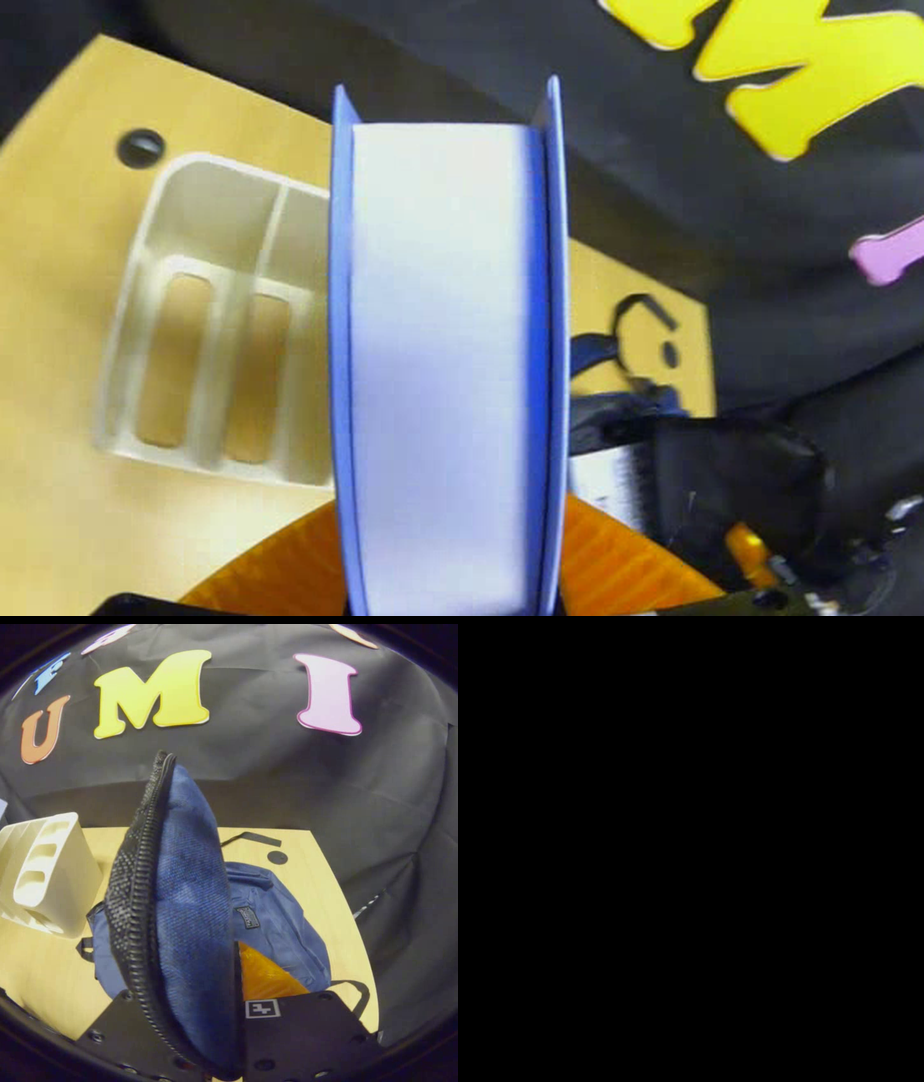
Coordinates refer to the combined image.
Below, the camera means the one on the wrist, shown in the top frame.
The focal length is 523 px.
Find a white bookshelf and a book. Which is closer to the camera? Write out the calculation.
White bookshelf: pixel (219, 331), depth ≈ 45.1 cm
Book: pixel (448, 411), depth ≈ 9.1 cm
Depths: 9.1 < 45.1
Closer: book
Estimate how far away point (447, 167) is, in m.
0.10
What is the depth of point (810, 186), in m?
0.57
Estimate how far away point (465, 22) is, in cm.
45.1
